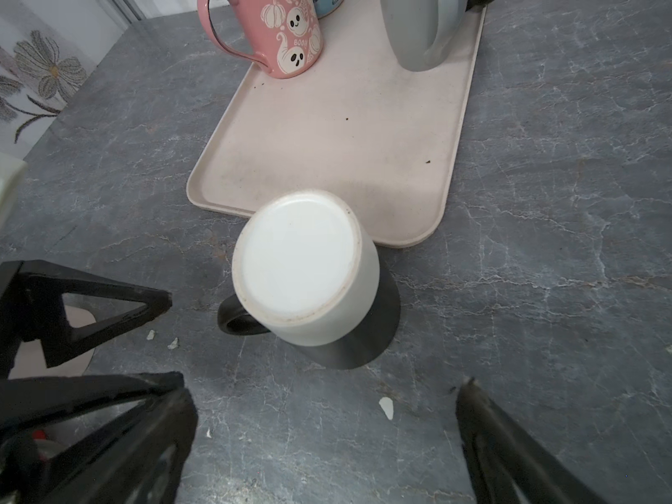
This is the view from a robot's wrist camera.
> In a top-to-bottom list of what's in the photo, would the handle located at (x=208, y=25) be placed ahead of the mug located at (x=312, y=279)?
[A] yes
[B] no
[A]
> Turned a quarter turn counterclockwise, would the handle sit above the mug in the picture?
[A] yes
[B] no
[B]
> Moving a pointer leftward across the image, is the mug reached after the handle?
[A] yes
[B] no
[B]
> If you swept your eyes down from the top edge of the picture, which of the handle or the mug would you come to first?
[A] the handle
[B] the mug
[A]
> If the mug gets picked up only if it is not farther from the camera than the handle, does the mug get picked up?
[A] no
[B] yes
[B]
